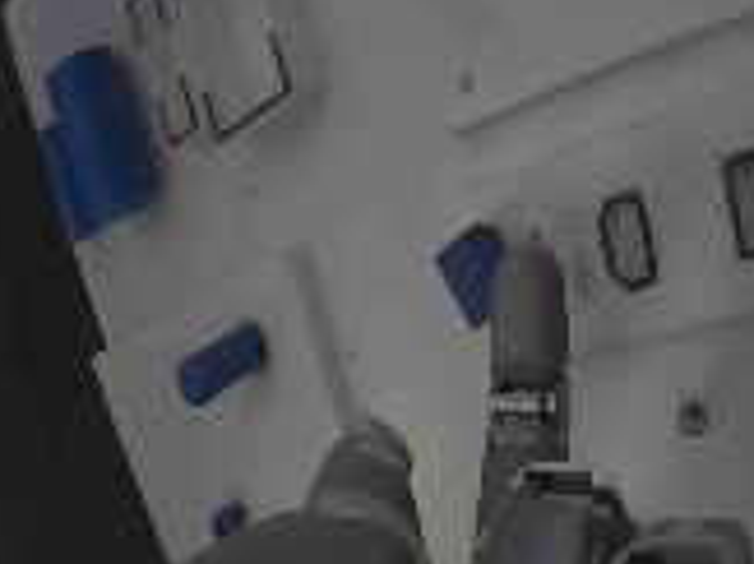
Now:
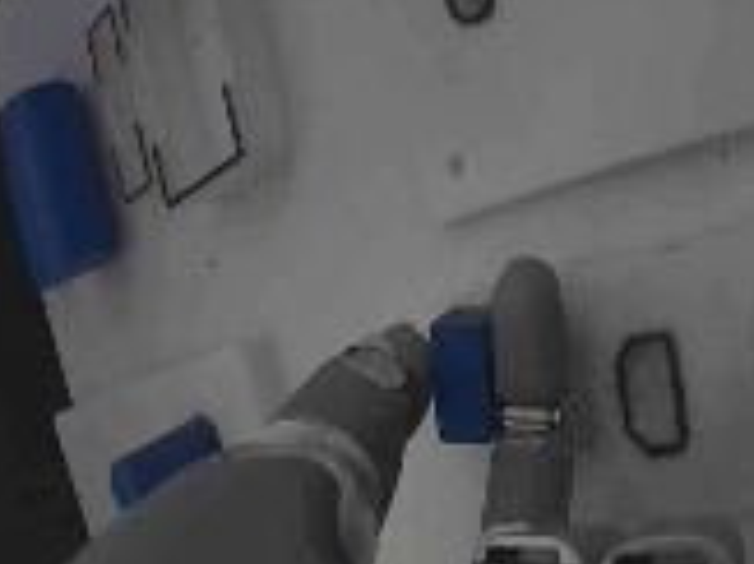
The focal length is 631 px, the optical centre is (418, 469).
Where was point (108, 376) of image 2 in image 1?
[145, 310]
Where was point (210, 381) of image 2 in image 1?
[254, 292]
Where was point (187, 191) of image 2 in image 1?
[233, 128]
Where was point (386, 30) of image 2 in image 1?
out of view
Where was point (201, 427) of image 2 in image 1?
[249, 333]
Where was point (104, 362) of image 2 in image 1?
[140, 299]
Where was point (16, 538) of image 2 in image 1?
[38, 498]
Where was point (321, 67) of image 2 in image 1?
[347, 16]
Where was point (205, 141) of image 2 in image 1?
[243, 86]
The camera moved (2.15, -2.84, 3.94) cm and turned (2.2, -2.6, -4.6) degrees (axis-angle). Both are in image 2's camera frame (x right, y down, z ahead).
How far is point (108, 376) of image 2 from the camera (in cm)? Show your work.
In image 1: (145, 310)
Lens distortion: too large to triangulate
Depth: about 26.2 cm
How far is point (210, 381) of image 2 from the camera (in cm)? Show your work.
In image 1: (254, 292)
Lens distortion: too large to triangulate
Depth: about 20.4 cm
